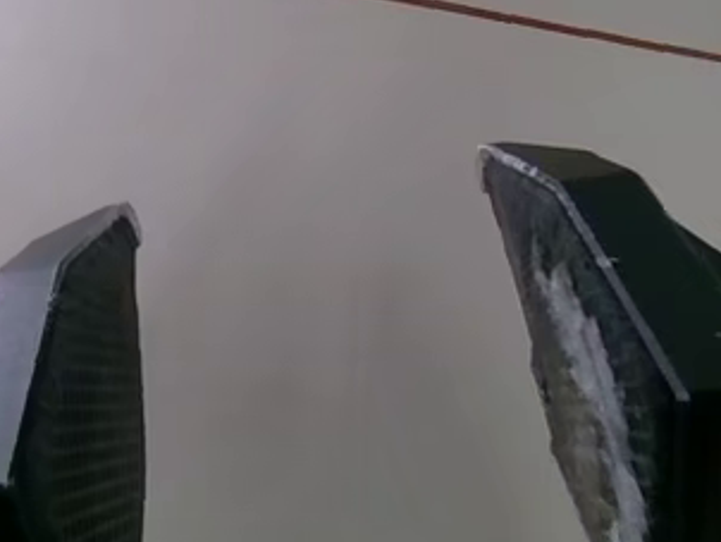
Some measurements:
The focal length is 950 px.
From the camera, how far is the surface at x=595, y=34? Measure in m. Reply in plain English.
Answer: The surface at x=595, y=34 has a depth from the camera of 0.204 meters.
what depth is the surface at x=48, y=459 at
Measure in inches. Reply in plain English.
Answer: The surface at x=48, y=459 is at a depth of 2.6 inches.
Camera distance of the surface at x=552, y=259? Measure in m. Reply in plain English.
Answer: The range from the camera to the surface at x=552, y=259 is 0.085 meters.
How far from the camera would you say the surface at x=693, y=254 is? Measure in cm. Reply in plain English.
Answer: In this image, the depth of the surface at x=693, y=254 is roughly 7.5 centimeters.
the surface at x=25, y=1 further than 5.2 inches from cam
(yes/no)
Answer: Yes
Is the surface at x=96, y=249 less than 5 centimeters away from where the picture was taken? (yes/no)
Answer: No
